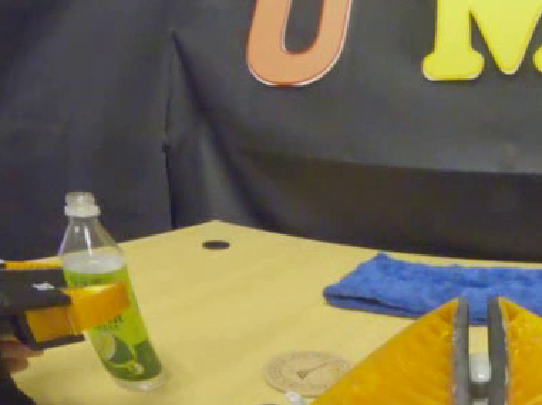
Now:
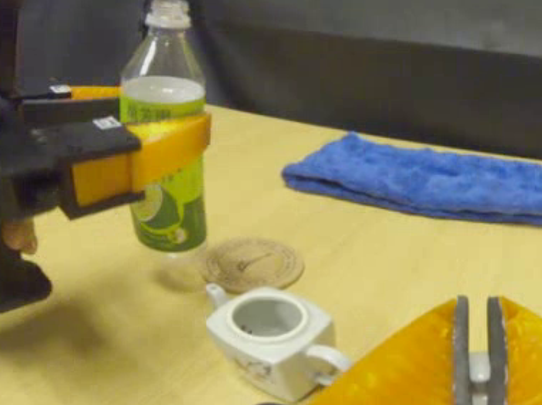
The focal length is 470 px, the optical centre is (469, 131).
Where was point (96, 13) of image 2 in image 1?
[117, 135]
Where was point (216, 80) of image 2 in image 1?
[244, 204]
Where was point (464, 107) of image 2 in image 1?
[487, 222]
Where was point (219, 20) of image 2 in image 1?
[243, 147]
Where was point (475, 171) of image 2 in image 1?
[503, 281]
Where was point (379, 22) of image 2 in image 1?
[399, 146]
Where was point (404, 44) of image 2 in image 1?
[425, 167]
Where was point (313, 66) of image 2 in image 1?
[340, 189]
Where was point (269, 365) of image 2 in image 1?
out of view
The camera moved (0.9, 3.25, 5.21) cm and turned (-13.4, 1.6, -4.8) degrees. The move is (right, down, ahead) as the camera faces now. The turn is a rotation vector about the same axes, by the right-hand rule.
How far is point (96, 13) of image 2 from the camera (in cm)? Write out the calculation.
Match in image 1: (117, 135)
Lens distortion: too large to triangulate
Depth by eye ≈ 83.2 cm
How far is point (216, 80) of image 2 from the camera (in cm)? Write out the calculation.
Match in image 1: (244, 204)
Lens distortion: too large to triangulate
Depth by eye ≈ 89.6 cm
